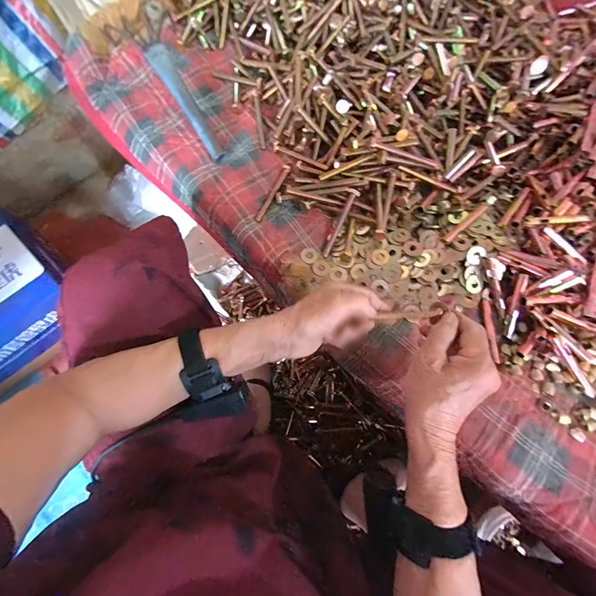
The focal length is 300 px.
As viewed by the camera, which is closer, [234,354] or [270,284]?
[234,354]

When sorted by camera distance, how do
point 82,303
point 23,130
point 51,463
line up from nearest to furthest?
point 51,463
point 82,303
point 23,130

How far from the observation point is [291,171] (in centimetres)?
46.6

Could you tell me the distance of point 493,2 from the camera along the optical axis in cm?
53.1

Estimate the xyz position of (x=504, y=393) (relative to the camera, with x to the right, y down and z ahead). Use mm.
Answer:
(255, 118, 365)

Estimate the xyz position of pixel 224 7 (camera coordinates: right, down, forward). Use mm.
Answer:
(-126, -501, 508)

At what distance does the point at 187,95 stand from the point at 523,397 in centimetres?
65.0

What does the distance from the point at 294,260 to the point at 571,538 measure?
1.440 ft

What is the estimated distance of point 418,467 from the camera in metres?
0.26

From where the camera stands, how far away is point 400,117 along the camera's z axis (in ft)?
1.51

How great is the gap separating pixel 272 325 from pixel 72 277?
21.1 centimetres

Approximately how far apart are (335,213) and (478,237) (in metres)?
0.20

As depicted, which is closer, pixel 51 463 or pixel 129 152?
pixel 51 463

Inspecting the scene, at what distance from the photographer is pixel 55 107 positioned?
763 mm

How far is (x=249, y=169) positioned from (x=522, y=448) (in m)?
0.52

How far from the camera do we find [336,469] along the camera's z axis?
632mm

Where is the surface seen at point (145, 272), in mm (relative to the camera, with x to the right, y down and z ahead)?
(-158, -27, 306)

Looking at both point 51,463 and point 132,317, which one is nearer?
point 51,463

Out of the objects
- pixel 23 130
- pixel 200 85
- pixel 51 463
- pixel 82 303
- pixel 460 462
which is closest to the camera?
pixel 51 463

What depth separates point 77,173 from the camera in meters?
0.90

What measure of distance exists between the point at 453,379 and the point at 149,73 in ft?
2.16

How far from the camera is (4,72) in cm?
63.6

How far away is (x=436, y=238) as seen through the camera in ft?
1.33
